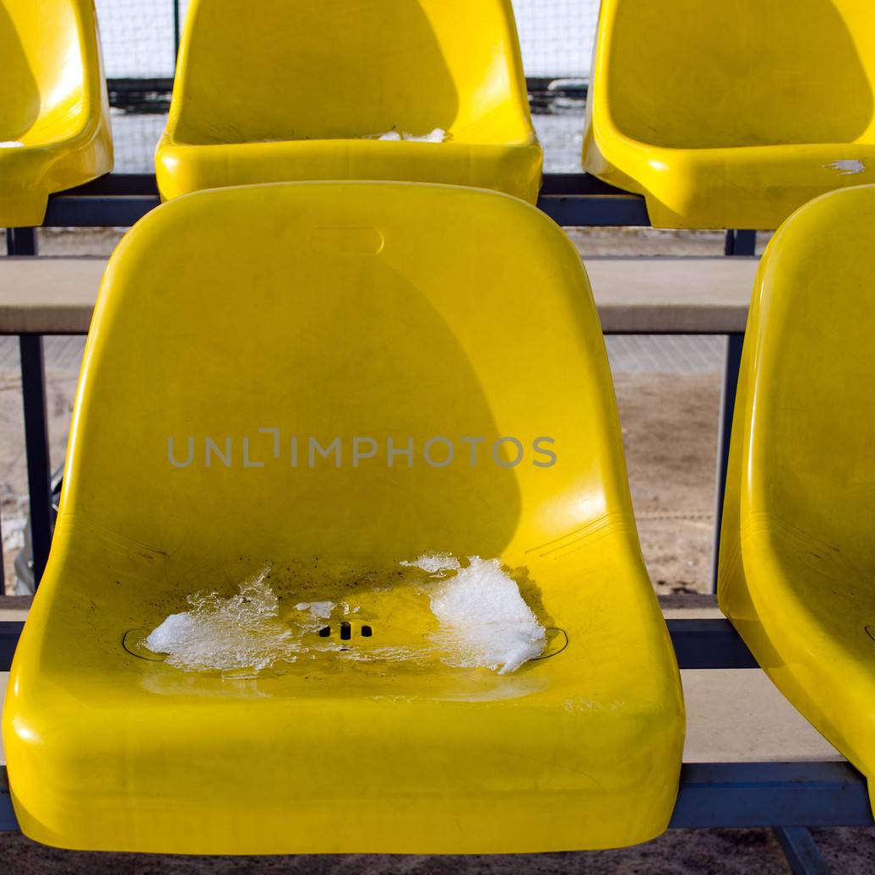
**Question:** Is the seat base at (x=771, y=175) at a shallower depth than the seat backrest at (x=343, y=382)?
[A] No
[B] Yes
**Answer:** A

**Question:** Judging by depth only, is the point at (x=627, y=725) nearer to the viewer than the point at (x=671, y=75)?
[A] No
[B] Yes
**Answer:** B

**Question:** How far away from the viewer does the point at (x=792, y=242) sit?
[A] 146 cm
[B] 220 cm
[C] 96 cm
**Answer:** A

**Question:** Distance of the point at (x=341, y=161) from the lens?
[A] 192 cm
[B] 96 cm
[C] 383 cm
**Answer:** A

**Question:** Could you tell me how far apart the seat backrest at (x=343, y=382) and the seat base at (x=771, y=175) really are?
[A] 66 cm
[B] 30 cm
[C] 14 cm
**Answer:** A

